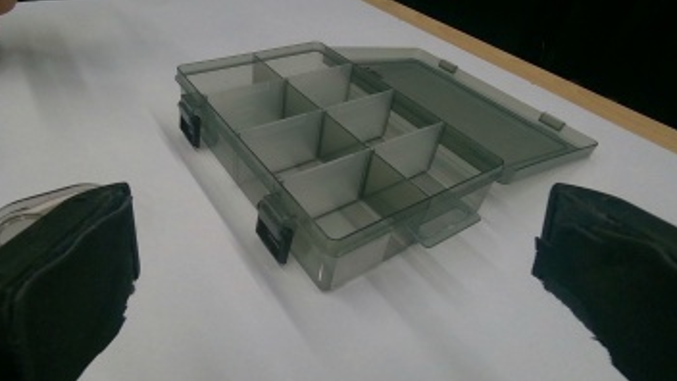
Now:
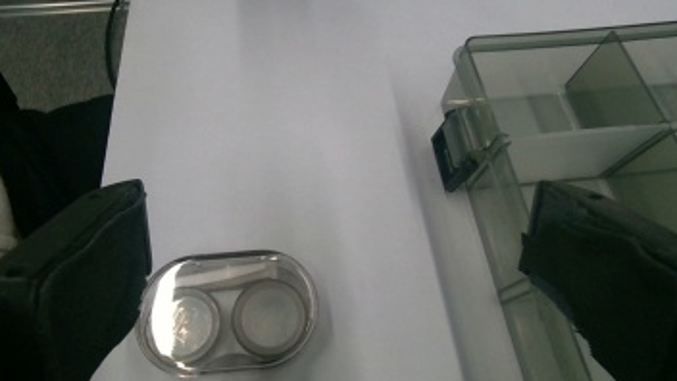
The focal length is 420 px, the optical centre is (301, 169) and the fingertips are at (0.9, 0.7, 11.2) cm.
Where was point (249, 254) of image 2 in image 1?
[63, 189]
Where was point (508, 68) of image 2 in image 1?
[211, 83]
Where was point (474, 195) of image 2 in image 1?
[213, 148]
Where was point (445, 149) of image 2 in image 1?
[186, 125]
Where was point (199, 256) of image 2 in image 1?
[26, 198]
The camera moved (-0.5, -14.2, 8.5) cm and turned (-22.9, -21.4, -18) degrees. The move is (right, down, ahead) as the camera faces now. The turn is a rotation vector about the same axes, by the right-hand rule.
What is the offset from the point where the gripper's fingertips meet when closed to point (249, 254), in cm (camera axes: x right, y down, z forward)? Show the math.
Same point in image 1: (63, 189)
Lens distortion: small
With the camera's turn undone = (63, 189) rotated by (22.9, 21.4, 18) degrees = (260, -26)
Disparity in y = -26 − 254 = -280 px
Pixels from centre = -26 − 169 = -195 px
Depth = (focal length × move down − pixels from centre × move ahead) / disparity = (420 × (-14.2) − (-195) × 8.5) / (-280) = (-5964 − (-1657.5)) / (-280) = -4306.5 / (-280) = 15.4 cm
Right of the camera = (x − centre x) × depth / focal length = (249 − 301) × 15.4 / 420 = -1.9 cm
Down from the camera = (y − centre y) × depth / focal length = (254 − 169) × 15.4 / 420 = 3.1 cm
From the fingertips = (right, down, depth) − fingertips = (-1.9, 3.1, 15.4) − (0.9, 0.7, 11.2) = (-2.8, 2.4, 4.2) cm
If I closed now, would that point be between the fingertips? no
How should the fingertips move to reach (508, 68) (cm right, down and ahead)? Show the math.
Same point in image 1: (211, 83)
Lens distortion: small
With the camera's turn undone = (211, 83) rotated by (22.9, 21.4, 18) degrees = (436, -122)
Disparity in y = -122 − 68 = -190 px
Pixels from centre = -122 − 169 = -291 px
Depth = (focal length × move down − pixels from centre × move ahead) / disparity = (420 × (-14.2) − (-291) × 8.5) / (-190) = (-5964 − (-2473.5)) / (-190) = -3490.5 / (-190) = 18.4 cm
Right of the camera ≈ 9.2 cm
Down from the camera ≈ -4.5 cm
From the fingertips = (right, down, depth) − fingertips = (9.2, -4.5, 18.4) − (0.9, 0.7, 11.2) = (8.3, -5.2, 7.2) cm
If I closed now, would that point be between the fingertips? no
